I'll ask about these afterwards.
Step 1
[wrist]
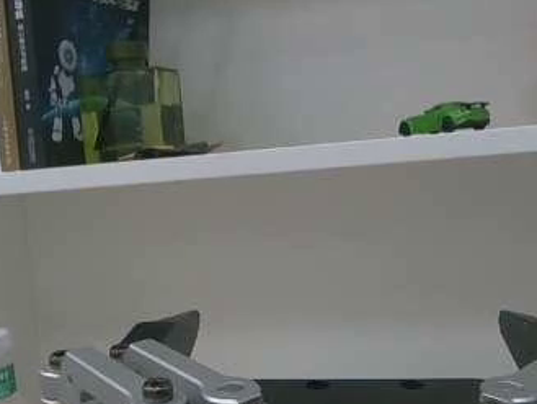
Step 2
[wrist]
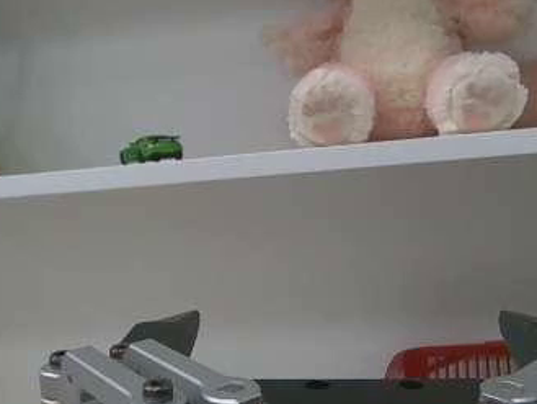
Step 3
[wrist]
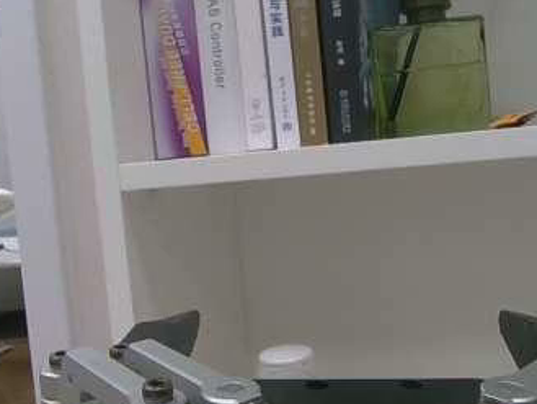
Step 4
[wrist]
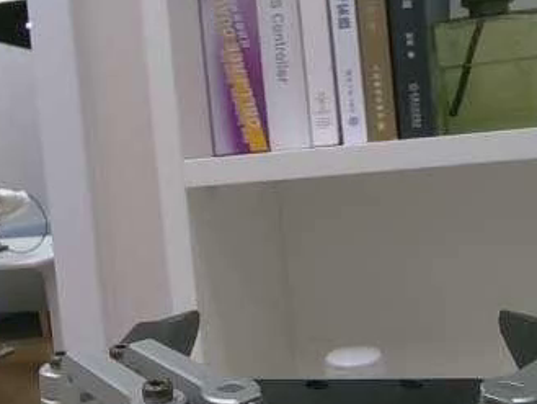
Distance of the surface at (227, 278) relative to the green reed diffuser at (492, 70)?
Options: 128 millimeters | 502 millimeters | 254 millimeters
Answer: 254 millimeters
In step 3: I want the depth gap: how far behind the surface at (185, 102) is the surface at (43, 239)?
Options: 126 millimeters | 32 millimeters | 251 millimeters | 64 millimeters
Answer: 251 millimeters
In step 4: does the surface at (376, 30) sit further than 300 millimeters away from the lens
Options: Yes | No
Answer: Yes
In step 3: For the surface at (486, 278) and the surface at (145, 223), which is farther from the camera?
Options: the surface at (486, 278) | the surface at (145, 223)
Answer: the surface at (486, 278)
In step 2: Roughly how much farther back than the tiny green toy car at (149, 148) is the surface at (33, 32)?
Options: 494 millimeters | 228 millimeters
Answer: 228 millimeters
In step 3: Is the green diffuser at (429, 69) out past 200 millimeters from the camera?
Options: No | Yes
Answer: Yes
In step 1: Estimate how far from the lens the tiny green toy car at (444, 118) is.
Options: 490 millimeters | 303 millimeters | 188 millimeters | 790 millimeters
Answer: 490 millimeters
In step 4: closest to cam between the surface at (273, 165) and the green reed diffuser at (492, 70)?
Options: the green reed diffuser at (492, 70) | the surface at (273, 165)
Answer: the surface at (273, 165)
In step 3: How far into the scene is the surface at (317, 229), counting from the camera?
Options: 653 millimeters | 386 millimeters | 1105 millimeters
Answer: 653 millimeters
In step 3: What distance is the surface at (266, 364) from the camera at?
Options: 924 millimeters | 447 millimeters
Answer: 447 millimeters
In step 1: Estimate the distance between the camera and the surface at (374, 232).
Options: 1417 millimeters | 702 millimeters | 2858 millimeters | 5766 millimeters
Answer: 702 millimeters
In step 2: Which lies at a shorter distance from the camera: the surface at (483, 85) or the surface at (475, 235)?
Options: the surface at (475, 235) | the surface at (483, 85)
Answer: the surface at (483, 85)
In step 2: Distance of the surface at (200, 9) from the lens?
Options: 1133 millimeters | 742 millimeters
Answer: 742 millimeters
